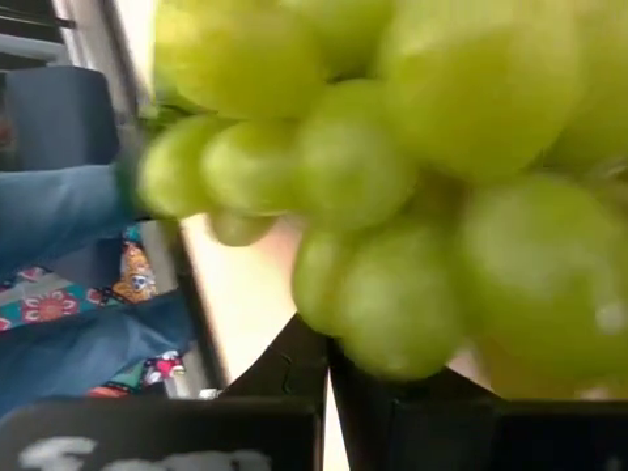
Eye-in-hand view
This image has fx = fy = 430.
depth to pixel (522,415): 3.5 cm
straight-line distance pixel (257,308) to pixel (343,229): 7.7 cm
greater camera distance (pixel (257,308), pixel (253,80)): Pixel (257,308)
